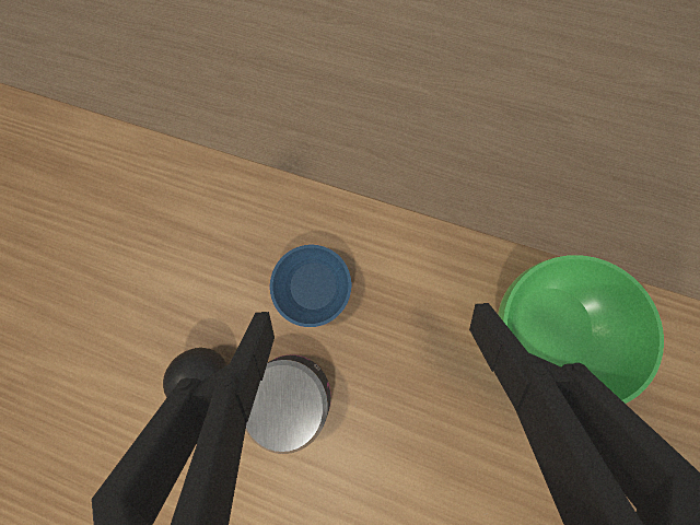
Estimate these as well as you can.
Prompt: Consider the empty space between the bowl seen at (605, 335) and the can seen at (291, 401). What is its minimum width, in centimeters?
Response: 17.0 centimeters

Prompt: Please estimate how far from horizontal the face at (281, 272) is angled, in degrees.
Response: 50°

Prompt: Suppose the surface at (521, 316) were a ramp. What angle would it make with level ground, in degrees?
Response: 0°

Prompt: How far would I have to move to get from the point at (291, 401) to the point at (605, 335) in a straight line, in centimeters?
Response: 31.4 centimeters

